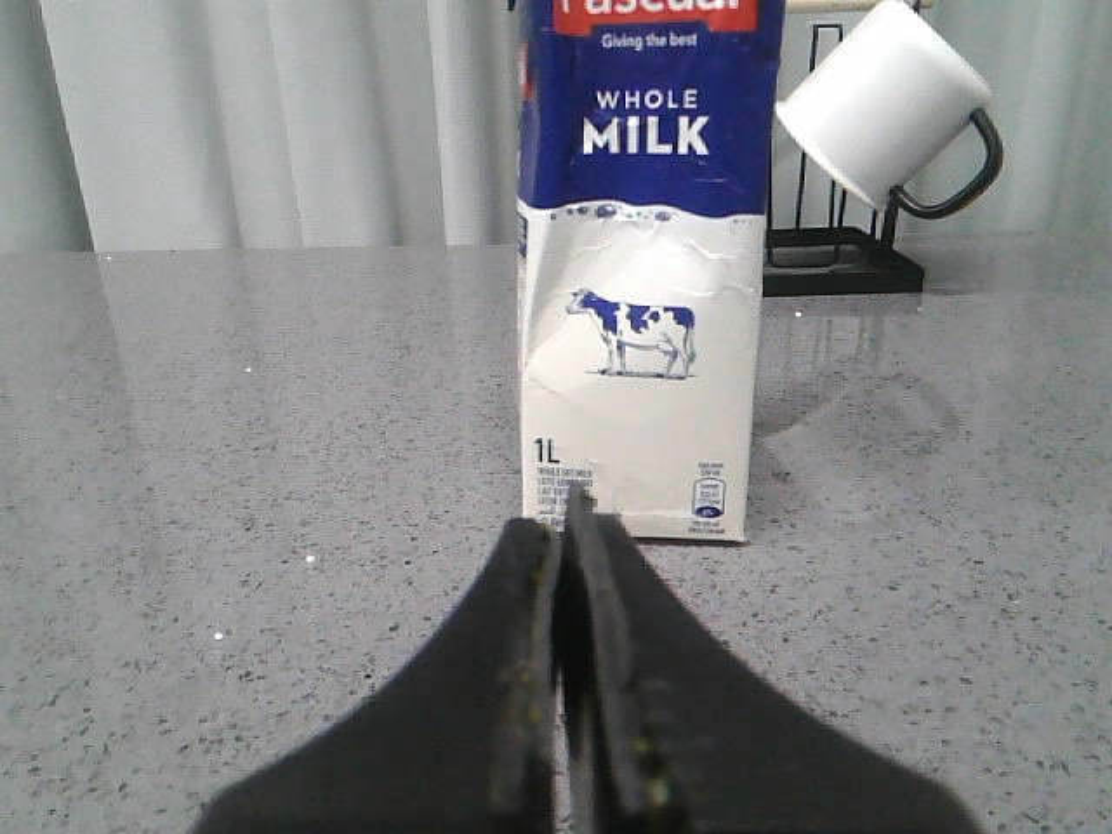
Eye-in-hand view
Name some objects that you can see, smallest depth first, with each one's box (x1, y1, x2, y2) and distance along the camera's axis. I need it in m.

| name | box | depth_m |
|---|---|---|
| milk carton | [518, 0, 784, 540] | 0.243 |
| white mug | [777, 0, 1003, 219] | 0.479 |
| black dish rack | [764, 23, 924, 297] | 0.594 |

